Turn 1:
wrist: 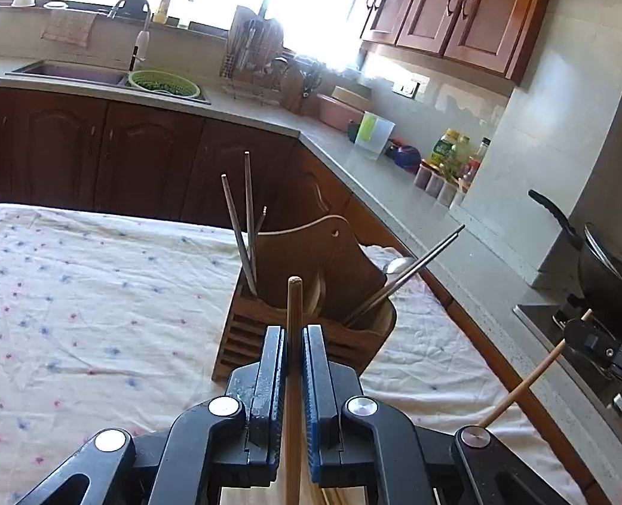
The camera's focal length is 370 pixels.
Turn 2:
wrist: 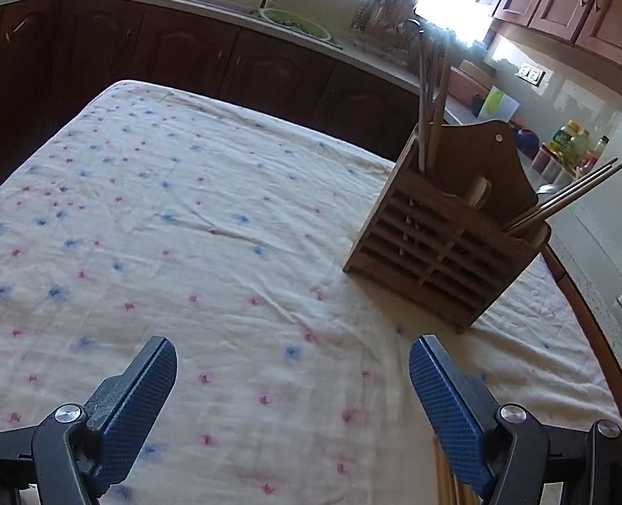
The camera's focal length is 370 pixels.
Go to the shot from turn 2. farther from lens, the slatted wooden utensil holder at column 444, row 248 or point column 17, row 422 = the slatted wooden utensil holder at column 444, row 248
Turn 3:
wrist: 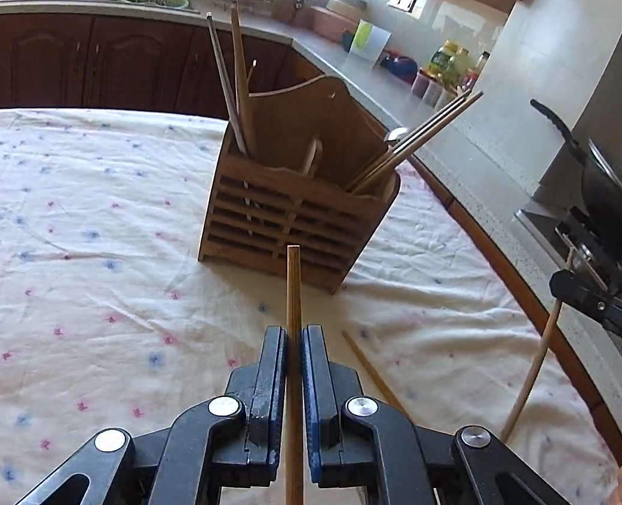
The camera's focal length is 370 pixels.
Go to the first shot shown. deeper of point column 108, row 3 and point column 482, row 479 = point column 108, row 3
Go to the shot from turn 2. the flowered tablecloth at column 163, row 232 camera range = 11.2 inches
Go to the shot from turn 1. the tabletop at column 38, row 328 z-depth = 12.0 inches
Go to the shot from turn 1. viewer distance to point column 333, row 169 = 43.9 inches
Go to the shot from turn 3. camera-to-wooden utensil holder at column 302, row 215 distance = 12.2 inches
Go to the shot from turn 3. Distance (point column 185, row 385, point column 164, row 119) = 16.0 inches
